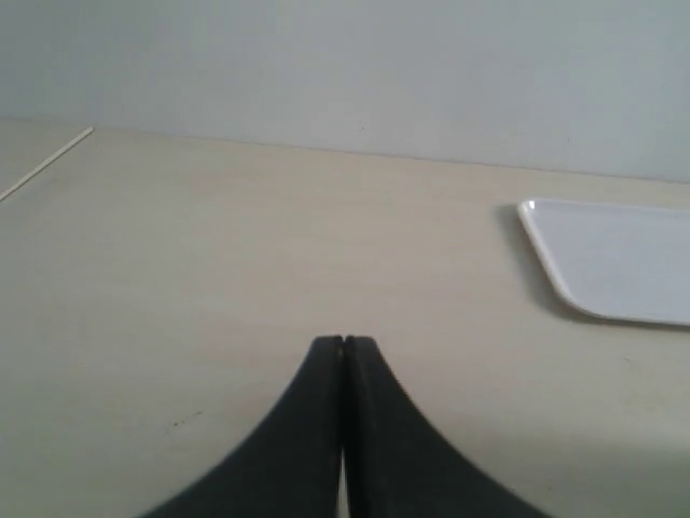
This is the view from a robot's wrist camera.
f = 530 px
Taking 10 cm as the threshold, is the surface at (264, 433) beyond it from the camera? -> Nope.
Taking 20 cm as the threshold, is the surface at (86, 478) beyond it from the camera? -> Yep.
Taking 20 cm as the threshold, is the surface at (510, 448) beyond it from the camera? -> Yep.
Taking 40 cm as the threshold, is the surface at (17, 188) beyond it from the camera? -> Yep.
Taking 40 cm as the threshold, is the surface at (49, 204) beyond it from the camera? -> Yep.
